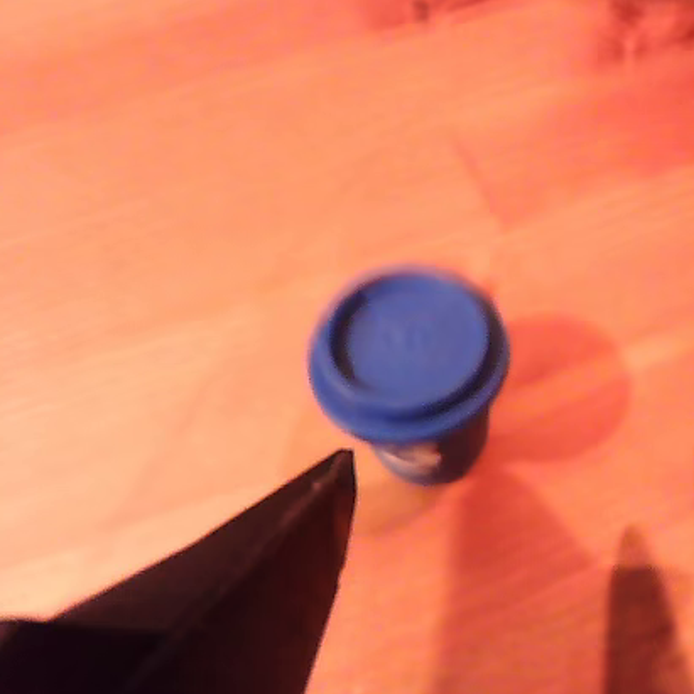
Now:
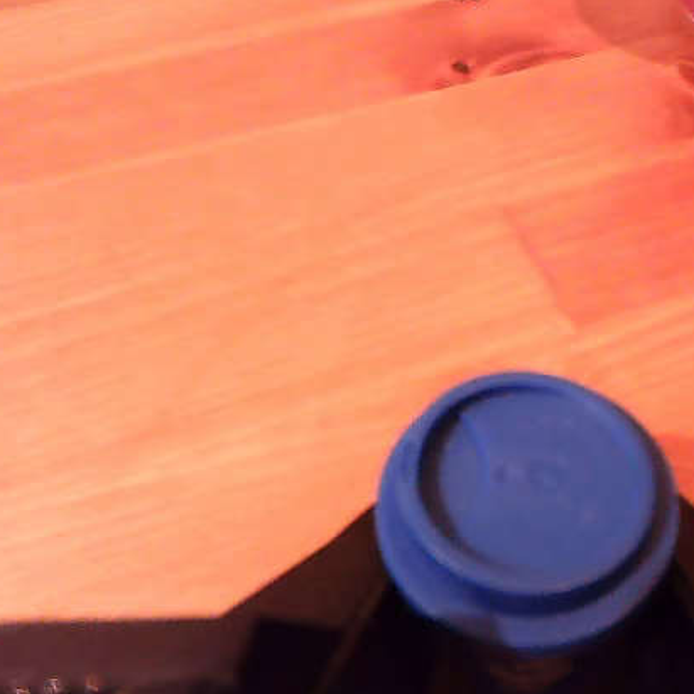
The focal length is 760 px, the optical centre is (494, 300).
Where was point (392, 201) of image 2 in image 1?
[360, 126]
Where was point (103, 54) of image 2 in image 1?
[115, 4]
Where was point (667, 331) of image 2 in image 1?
[574, 225]
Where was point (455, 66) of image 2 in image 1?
[415, 4]
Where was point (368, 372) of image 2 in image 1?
[340, 261]
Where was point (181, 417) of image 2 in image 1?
[198, 297]
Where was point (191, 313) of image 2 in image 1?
[201, 219]
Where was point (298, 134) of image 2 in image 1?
[281, 70]
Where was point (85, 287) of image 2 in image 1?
[117, 202]
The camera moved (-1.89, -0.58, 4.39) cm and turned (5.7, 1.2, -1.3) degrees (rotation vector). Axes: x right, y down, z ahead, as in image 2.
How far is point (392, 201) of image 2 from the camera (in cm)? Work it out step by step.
Same point in image 1: (360, 126)
Lens distortion: small
Corrected for the turn = (360, 126) rotated by (-5.7, -1.2, 1.3) degrees = (349, 200)
Disparity in x = 349 − 392 = -43 px
Pixels from centre = 349 − 494 = -145 px
Depth = (focal length × move right − pixels from centre × move ahead) / disparity = (760 × (-1.89) − (-145) × 4.39) / (-43) = (-1436.4 − (-636.55)) / (-43) = -799.85 / (-43) = 18.6 cm
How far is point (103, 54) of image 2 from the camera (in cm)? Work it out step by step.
Same point in image 1: (115, 4)
Lens distortion: small
Corrected for the turn = (115, 4) rotated by (-5.7, -1.2, 1.3) degrees = (114, 77)
Disparity in y = 77 − 54 = 23 px
Pixels from centre = 77 − 300 = -223 px
Depth = (focal length × move down − pixels from centre × move ahead) / disparity = (760 × (-0.58) − (-223) × 4.39) / 23 = (-440.8 − (-978.97)) / 23 = 538.17 / 23 = 23.4 cm
